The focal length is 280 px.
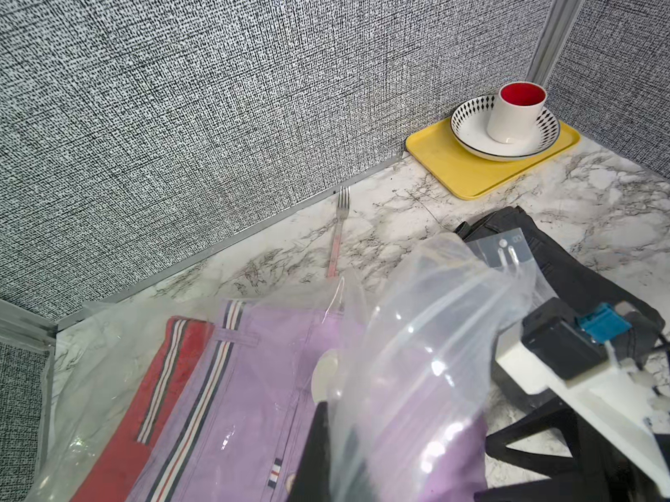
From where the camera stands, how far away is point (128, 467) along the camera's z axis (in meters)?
0.262

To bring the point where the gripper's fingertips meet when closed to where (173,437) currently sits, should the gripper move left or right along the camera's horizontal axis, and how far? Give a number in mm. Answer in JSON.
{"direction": "left", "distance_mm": 153}

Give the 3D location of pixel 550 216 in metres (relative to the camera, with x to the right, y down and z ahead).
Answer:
(0.378, -0.056, 0.504)

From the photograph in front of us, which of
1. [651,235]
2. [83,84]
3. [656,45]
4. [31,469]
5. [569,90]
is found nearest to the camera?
[83,84]

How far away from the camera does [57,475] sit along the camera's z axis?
366 mm

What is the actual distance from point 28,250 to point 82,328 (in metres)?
0.145

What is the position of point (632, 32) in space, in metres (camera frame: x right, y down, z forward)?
(0.543, -0.378, 0.537)

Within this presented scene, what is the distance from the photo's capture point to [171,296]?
1.631 feet

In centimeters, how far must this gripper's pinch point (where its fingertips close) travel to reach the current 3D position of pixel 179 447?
25.1

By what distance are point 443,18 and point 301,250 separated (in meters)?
0.469

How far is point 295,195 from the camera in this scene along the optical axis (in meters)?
0.601

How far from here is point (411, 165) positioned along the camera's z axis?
612 mm

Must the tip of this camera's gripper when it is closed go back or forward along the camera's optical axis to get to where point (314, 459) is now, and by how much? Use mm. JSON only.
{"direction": "back", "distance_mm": 27}

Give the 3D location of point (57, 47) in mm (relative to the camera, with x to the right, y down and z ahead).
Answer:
(-323, -221, 319)

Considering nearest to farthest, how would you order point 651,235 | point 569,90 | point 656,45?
point 651,235
point 656,45
point 569,90

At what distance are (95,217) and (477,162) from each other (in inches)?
27.79

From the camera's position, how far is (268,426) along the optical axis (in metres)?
0.268

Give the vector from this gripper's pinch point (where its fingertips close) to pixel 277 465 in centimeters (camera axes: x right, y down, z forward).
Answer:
(-5.0, 13.2, 15.8)

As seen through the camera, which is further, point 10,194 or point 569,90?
point 569,90

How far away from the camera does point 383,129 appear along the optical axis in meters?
0.606

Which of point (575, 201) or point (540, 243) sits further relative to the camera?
point (575, 201)

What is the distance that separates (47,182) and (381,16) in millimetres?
561

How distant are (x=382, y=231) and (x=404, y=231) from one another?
0.040 metres

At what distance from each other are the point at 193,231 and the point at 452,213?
498 mm

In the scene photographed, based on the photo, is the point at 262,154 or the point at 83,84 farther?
the point at 262,154

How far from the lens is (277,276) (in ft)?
1.631

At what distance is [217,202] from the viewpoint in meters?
0.531
